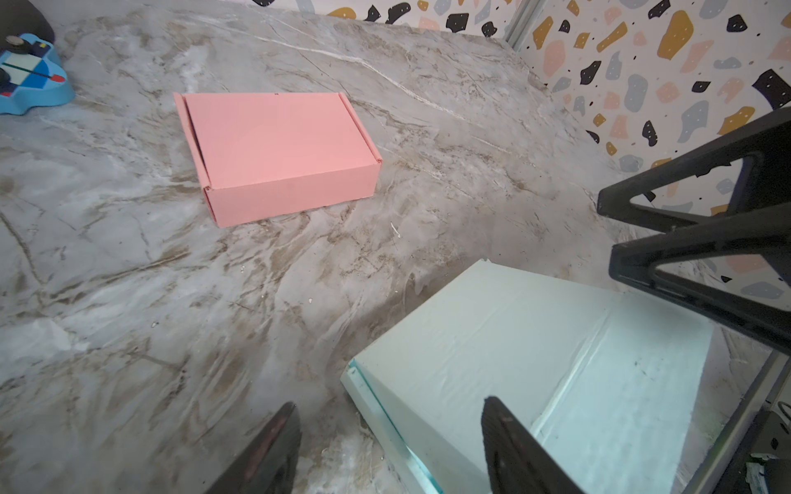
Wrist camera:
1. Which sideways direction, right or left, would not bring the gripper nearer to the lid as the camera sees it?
left
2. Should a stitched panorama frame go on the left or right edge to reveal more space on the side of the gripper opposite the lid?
left
